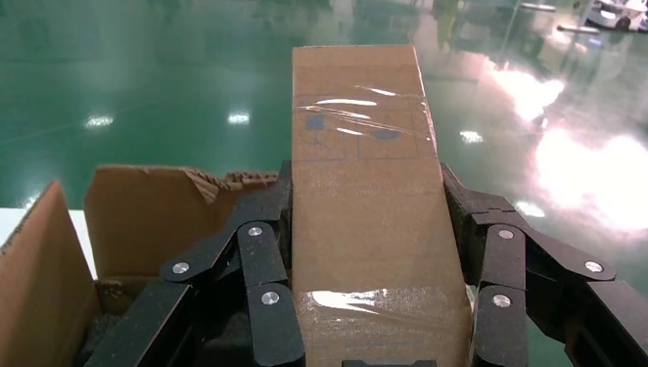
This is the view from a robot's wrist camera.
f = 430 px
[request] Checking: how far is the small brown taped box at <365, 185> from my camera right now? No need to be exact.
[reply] ~14 centimetres
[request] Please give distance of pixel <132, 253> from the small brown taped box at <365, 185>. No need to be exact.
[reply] ~40 centimetres
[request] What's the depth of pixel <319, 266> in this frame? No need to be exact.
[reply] ~13 centimetres
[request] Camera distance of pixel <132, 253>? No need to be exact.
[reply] ~47 centimetres
